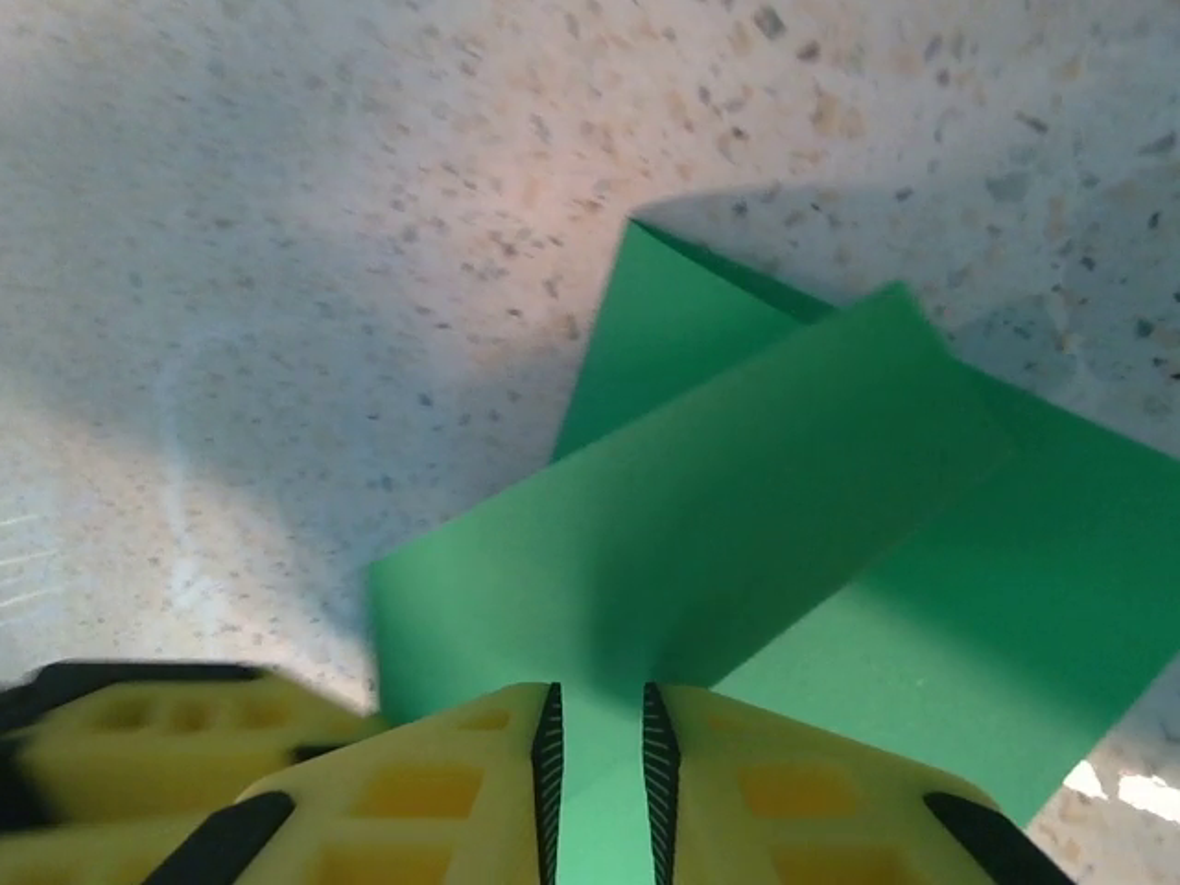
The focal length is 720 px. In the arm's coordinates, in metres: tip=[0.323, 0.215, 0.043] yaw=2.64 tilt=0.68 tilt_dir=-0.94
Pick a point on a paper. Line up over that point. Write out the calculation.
Paper: pixel (775, 480)
Where the gripper would land: (618, 706)
Gap right in the picture: about 0.015 m
Gap up in the picture: about 0.031 m
Picture right, in the arm's axes = (cos(yaw), sin(yaw)) = (cos(2.64), sin(2.64)) = (-0.877, 0.481)
Picture up, in the arm's axes = (-sin(yaw), cos(yaw)) = (-0.481, -0.877)
Move = gap right * picture right + gap up * picture up = 0.015 * (-0.877, 0.481) + 0.031 * (-0.481, -0.877) = (-0.028, -0.020) m
New position = tip + move = (0.323, 0.215) + (-0.028, -0.020) = (0.295, 0.195) m
Length of the move = sqrt((-0.028)^2 + (-0.020)^2) = 0.034 m
Lined up before the move (within 0.02 m)? 0.034 >= 0.02, so no
